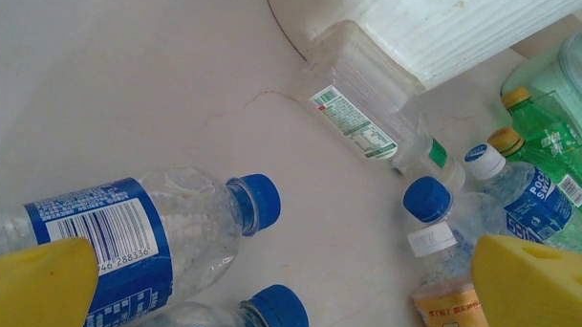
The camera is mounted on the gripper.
Please report the left/right offset of the blue-capped bottle located at (164,230) from the gripper. (Unit: cm) -> left: 4.6
How far does the hand need to go straight ahead to be even with the blue-capped bottle located at (164,230), in cm? Leave out the unit. -> 4.3
Checking alignment with the blue cap located at (427,200): does the arm go left or right? -> right
